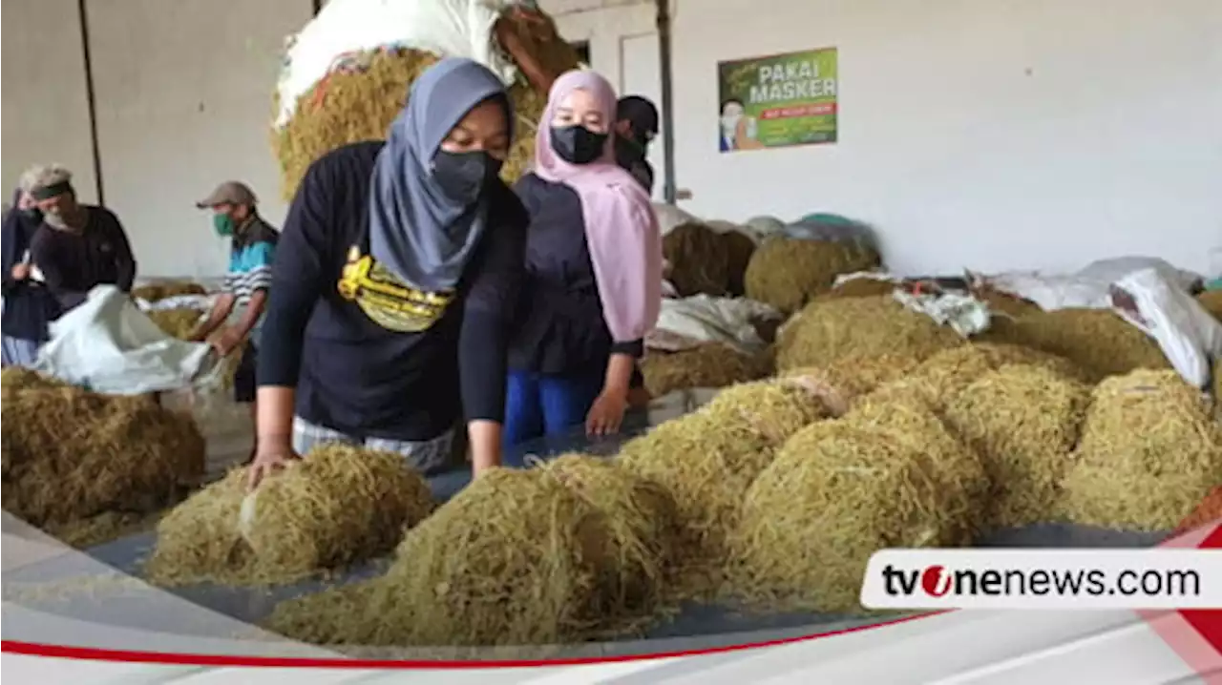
Does the woman in gray hijab at (397, 286) measure less than 0.3 m from side to side? Reply YES or NO.
NO.

To pick up the navy blue long-sleeve shirt at (351, 332), how wide is it across? A rough figure will do.
0.6 m.

